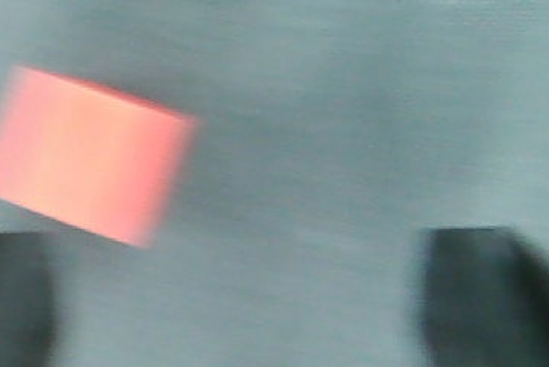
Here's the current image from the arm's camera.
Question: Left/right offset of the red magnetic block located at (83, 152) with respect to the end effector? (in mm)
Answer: 37 left

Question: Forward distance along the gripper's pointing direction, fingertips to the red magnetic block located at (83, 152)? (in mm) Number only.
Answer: 72

